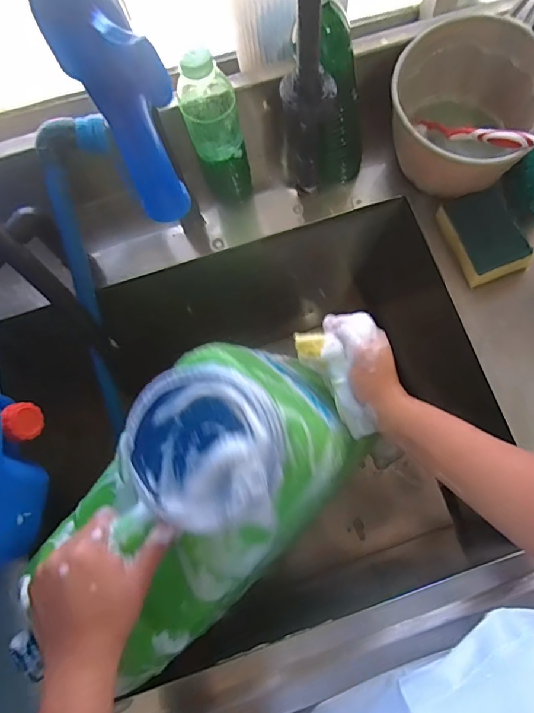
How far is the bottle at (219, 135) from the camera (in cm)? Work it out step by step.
Edge pixels: (194, 50), (233, 204)
True span ≈ 17.3 cm
Span in the image = √((233 − 194)² + (204 − 50)²) = 159 px
Focal length ≈ 470 px
Distance = focal length × true span / span in the image = 470 × 17.3 / 159 = 51.1 cm
